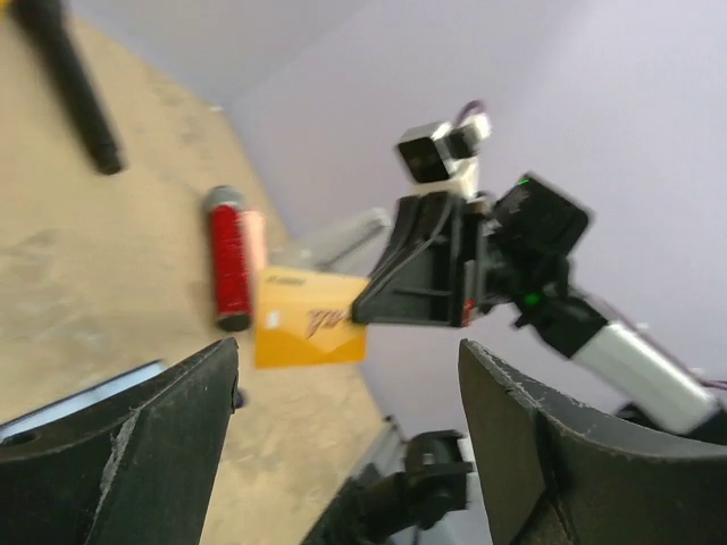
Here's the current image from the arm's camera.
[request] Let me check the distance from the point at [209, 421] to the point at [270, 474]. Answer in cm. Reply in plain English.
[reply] That's roughly 36 centimetres.
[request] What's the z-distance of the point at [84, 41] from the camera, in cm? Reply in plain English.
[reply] Estimated at 56 centimetres.
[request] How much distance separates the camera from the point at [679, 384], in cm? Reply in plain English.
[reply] 45 centimetres, roughly.
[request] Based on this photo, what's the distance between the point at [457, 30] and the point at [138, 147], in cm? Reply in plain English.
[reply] Just about 61 centimetres.
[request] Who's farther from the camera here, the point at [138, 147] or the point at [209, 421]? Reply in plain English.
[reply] Probably the point at [138, 147].
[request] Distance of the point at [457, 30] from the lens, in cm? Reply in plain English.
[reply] That's 82 centimetres.
